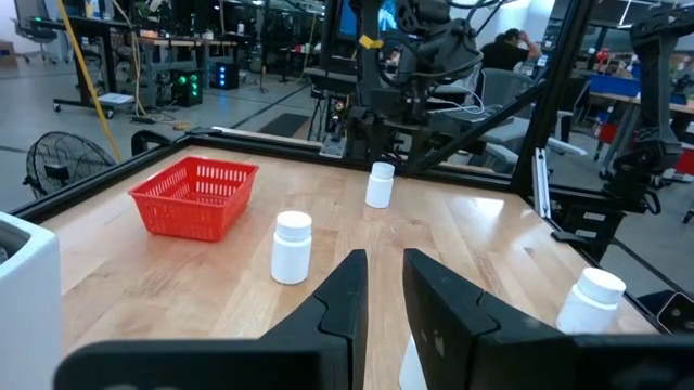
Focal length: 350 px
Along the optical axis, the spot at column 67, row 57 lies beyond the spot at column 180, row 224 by 425.9cm.
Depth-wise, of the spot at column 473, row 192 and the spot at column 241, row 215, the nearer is the spot at column 241, row 215.
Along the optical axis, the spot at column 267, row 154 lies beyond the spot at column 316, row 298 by 67.9cm.
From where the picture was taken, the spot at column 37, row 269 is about 16.2cm away.
